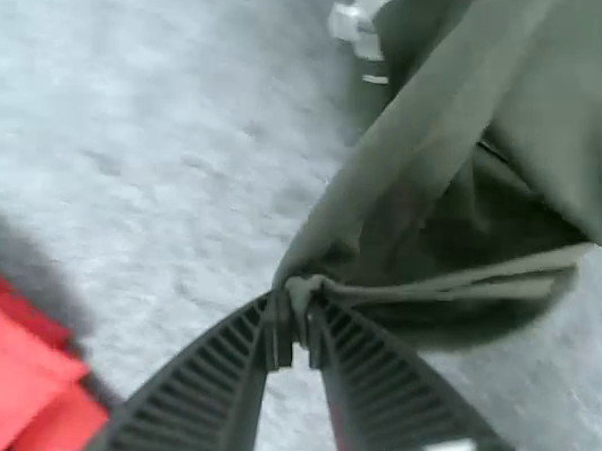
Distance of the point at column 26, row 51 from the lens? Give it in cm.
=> Depth: 24.7 centimeters.
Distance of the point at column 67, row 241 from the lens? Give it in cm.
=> Depth: 26.3 centimeters.
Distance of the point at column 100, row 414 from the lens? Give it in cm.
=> Depth: 26.0 centimeters.
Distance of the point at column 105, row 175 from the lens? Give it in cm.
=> Depth: 25.4 centimeters.
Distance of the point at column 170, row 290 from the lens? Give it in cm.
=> Depth: 25.9 centimeters.
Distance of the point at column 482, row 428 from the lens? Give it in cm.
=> Depth: 8.0 centimeters.
